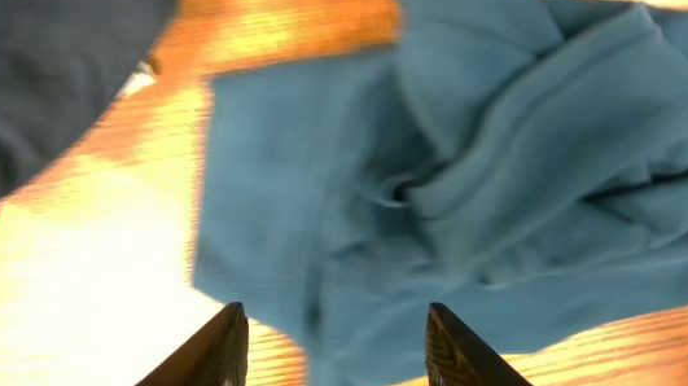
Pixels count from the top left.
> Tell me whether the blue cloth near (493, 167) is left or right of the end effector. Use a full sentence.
With respect to the fingers, the blue cloth near (493, 167) is located on the right.
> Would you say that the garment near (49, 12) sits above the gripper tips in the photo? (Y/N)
Y.
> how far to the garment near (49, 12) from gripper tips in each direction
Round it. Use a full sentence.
Relative to the gripper's fingertips, the garment near (49, 12) is positioned 10 centimeters to the left, 6 centimeters up and 8 centimeters forward.
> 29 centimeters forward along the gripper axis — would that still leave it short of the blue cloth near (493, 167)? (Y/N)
N
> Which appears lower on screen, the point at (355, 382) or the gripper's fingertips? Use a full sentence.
The point at (355, 382) is lower in the image.
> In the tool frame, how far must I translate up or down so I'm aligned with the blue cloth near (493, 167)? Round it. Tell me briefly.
It's 4 centimeters down.
